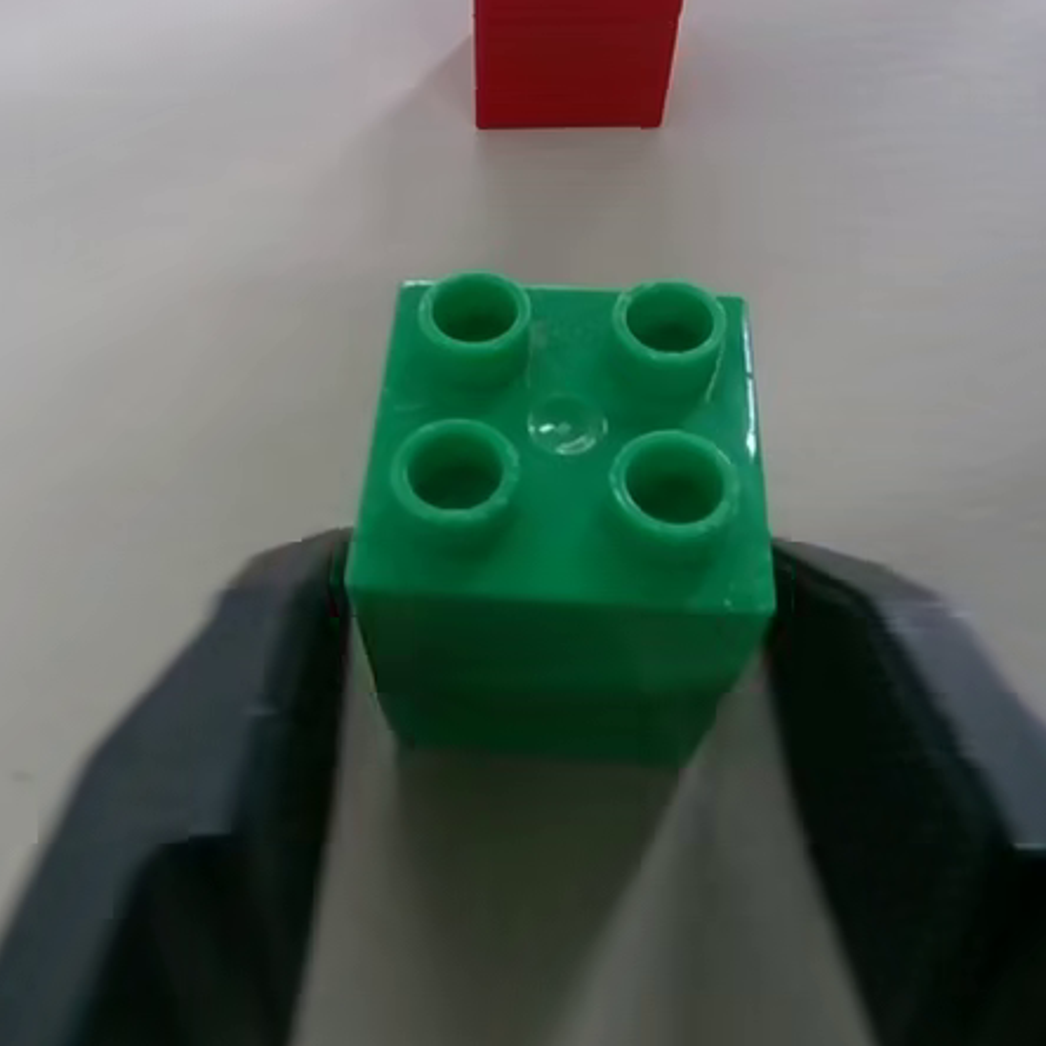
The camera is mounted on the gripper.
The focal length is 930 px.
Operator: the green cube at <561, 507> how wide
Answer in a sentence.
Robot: To grasp the green cube at <561, 507>, the gripper must open about 1.3 inches.
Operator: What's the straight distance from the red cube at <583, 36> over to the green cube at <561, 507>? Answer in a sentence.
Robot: The distance separating the red cube at <583, 36> and the green cube at <561, 507> is roughly 3.7 inches.
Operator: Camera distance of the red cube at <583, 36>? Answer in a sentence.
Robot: From the viewpoint of this photo, the red cube at <583, 36> is 5.5 inches away.
